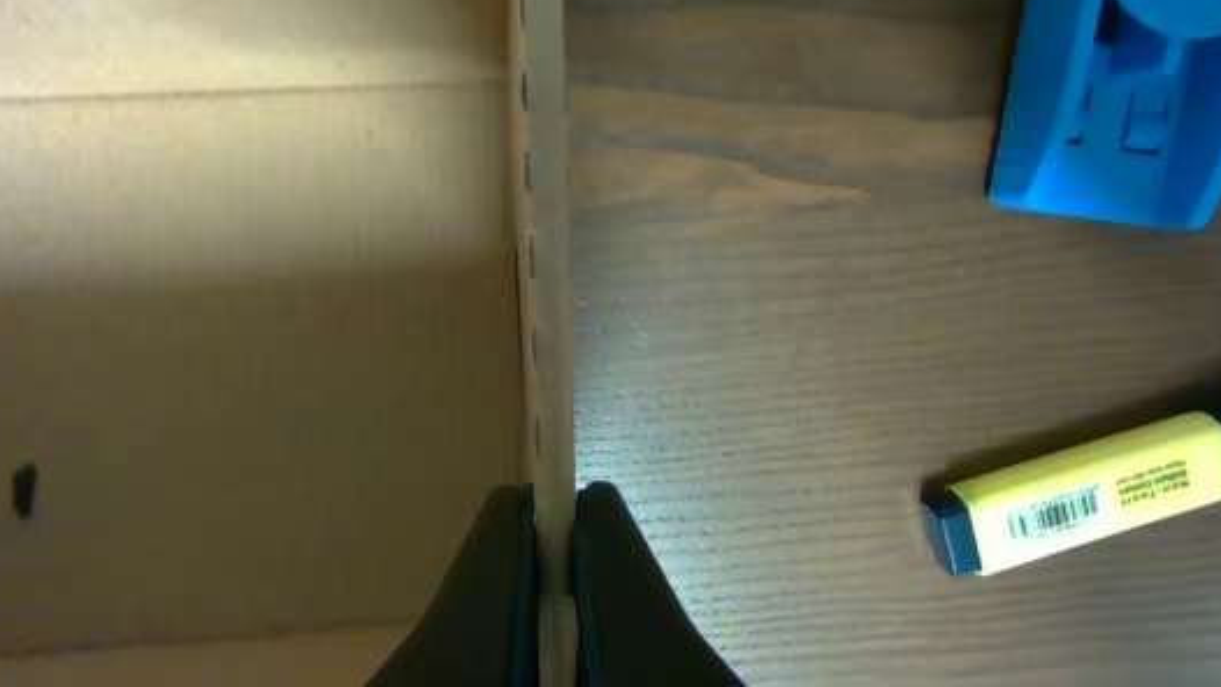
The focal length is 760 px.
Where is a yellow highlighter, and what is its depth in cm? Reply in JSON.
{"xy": [1008, 516], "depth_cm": 20.3}
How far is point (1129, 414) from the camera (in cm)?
22.0
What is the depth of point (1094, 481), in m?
0.20
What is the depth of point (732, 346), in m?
0.21
